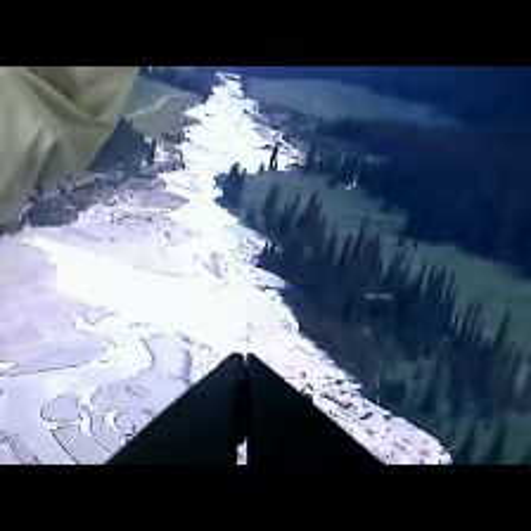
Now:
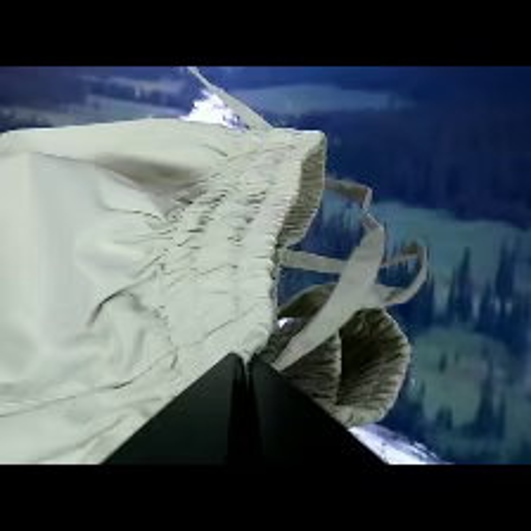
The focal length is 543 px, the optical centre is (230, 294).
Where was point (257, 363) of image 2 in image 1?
on the gripper
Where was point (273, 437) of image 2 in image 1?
on the gripper
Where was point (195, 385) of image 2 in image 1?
on the gripper
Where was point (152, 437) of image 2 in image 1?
on the gripper
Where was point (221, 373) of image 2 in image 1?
on the gripper
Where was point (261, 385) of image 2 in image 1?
on the gripper
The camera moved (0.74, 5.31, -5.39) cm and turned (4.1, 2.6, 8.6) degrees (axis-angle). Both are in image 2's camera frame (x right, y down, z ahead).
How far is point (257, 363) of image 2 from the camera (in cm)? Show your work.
Same point in image 1: it moves with the camera, so can't triangulate
Depth: about 15.3 cm
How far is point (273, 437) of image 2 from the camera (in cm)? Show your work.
Same point in image 1: it moves with the camera, so can't triangulate
Depth: about 11.3 cm
